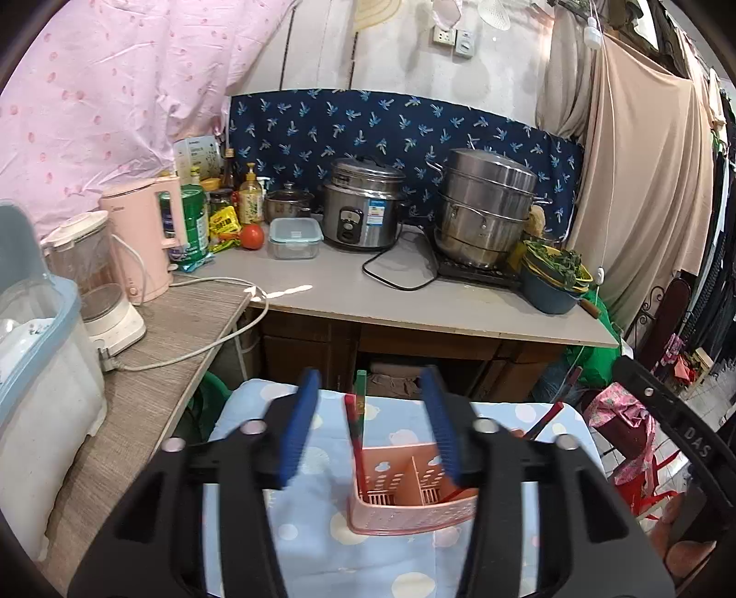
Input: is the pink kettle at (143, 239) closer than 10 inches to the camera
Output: No
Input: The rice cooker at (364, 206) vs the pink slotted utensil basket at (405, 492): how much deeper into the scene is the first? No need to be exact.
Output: 20 inches
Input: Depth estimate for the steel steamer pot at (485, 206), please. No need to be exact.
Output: 26 inches
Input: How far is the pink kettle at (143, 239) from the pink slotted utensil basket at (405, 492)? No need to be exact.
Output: 24 inches
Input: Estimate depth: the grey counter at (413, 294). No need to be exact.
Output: 27 inches
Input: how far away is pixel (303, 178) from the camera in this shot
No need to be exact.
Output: 40 inches
